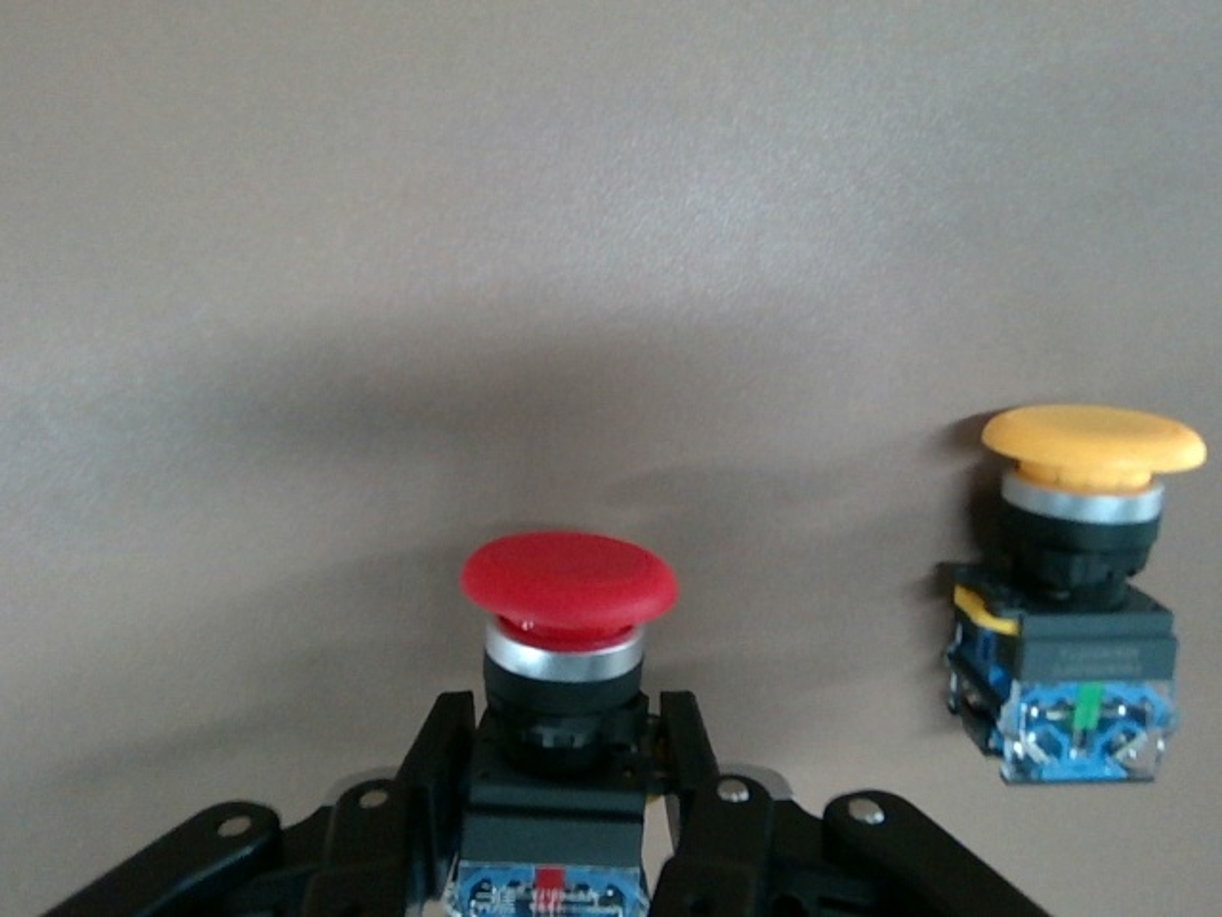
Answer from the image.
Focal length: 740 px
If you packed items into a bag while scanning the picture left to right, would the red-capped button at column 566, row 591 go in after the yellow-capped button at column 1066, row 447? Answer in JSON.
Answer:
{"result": "no"}
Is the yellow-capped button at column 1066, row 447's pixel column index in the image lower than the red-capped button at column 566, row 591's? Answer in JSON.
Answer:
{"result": "no"}
